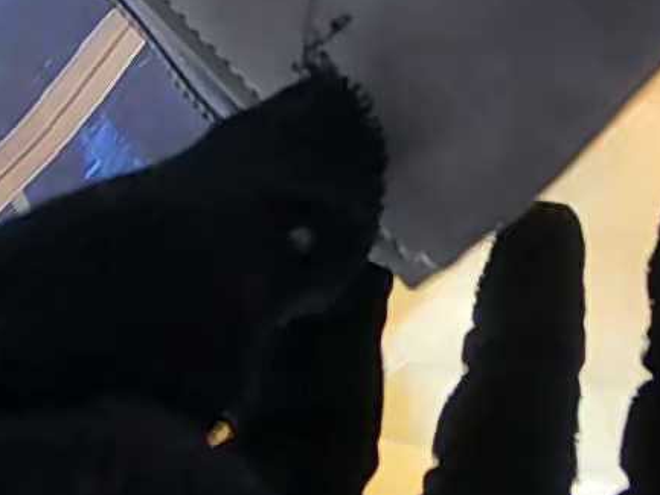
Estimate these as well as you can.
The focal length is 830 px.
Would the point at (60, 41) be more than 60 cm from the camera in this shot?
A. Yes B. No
A. Yes
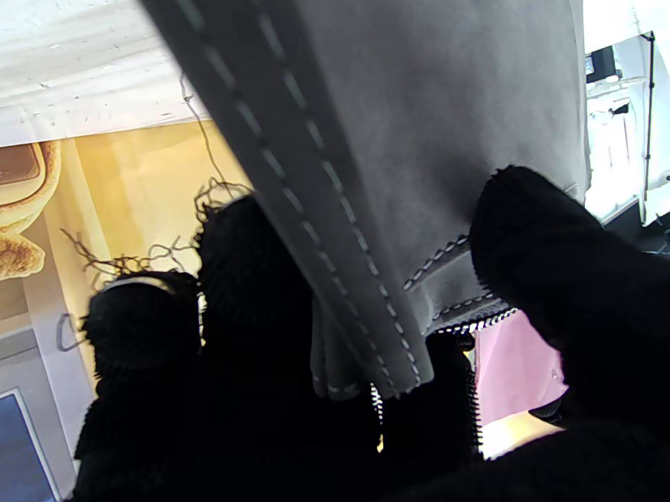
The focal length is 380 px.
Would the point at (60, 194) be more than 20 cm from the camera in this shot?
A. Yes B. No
A. Yes
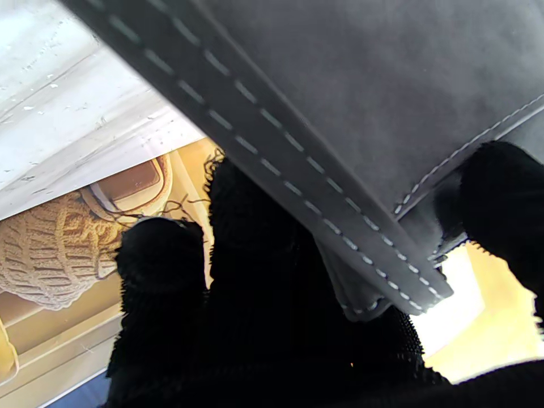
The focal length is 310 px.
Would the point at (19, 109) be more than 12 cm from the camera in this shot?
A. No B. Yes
B. Yes
